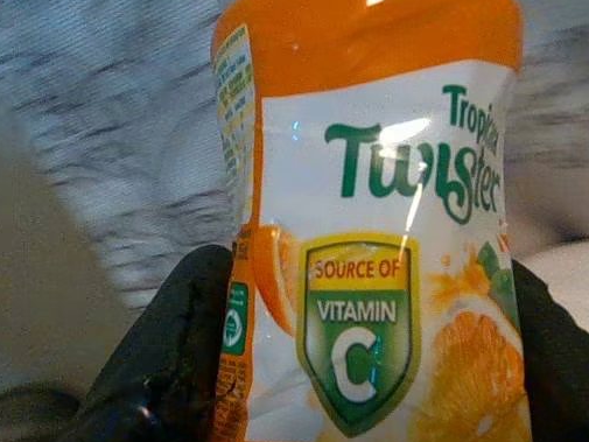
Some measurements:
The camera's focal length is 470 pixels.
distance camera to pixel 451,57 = 6.5 cm
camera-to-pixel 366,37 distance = 6.4 cm
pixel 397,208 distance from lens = 6.3 cm
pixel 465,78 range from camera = 6.5 cm
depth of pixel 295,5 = 6.6 cm
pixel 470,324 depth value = 6.2 cm
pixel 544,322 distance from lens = 6.9 cm
